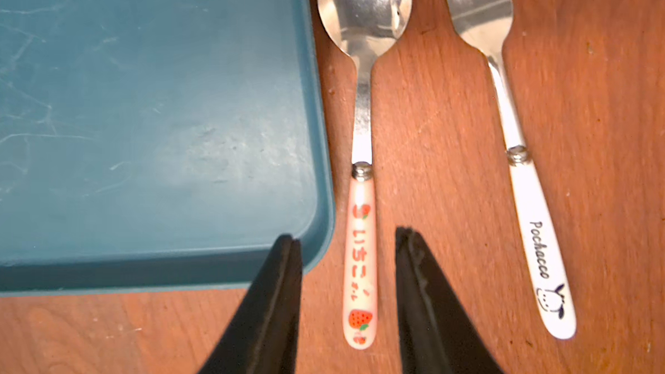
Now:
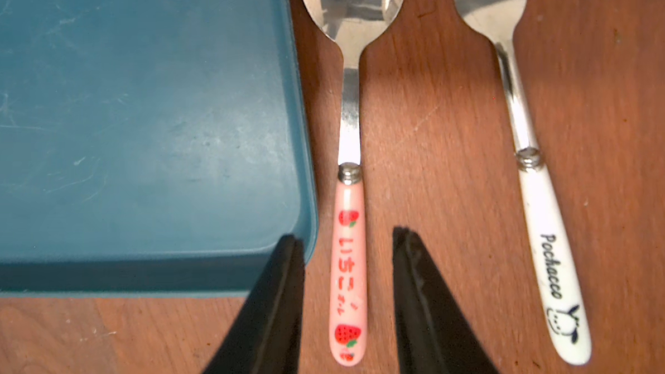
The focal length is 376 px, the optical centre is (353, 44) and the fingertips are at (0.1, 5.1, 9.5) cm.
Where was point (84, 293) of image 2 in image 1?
[117, 288]
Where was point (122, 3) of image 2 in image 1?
[161, 23]
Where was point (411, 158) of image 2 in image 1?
[416, 157]
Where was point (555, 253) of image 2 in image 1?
[542, 238]
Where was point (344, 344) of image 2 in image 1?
[357, 328]
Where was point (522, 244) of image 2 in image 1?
[514, 232]
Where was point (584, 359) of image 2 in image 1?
[571, 334]
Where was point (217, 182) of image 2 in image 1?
[241, 183]
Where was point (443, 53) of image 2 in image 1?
[443, 64]
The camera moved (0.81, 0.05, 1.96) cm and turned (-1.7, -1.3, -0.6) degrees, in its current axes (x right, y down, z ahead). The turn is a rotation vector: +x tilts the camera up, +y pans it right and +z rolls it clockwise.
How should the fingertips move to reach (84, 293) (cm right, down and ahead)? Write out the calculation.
Same point in image 1: (117, 288)
Lens distortion: small
With the camera's turn undone = (117, 288) rotated by (1.7, 1.3, 0.6) degrees = (130, 267)
Disparity in x = 130 - 84 = 46 px
Pixels from centre = 130 - 353 = -223 px
Depth = (focal length × move right - pixels from centre × move ahead) / disparity = (376 × 0.81 - (-223) × 1.96) / 46 = (304.56 - (-437.08)) / 46 = 741.64 / 46 = 16.1 cm
Right of the camera ≈ -11.5 cm
Down from the camera ≈ 10.0 cm
Offset = (right, down, depth) - fingertips = (-11.5, 10.0, 16.1) - (0.1, 5.1, 9.5) = (-11.6, 4.9, 6.6) cm
Would the fingertips close on that exact spot? no
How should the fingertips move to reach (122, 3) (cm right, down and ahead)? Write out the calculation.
Same point in image 1: (161, 23)
Lens distortion: small
With the camera's turn undone = (161, 23) rotated by (1.7, 1.3, 0.6) degrees = (172, 10)
Disparity in x = 172 - 122 = 50 px
Pixels from centre = 172 - 353 = -181 px
Depth = (focal length × move right - pixels from centre × move ahead) / disparity = (376 × 0.81 - (-181) × 1.96) / 50 = (304.56 - (-354.76)) / 50 = 659.32 / 50 = 13.2 cm
Right of the camera = (x - centre x) × depth / focal length = (122 - 353) × 13.2 / 376 = -8.1 cm
Down from the camera = (y - centre y) × depth / focal length = (3 - 44) × 13.2 / 376 = -1.4 cm
Offset = (right, down, depth) - fingertips = (-8.1, -1.4, 13.2) - (0.1, 5.1, 9.5) = (-8.2, -6.5, 3.7) cm
Would the fingertips close on that exact spot? no
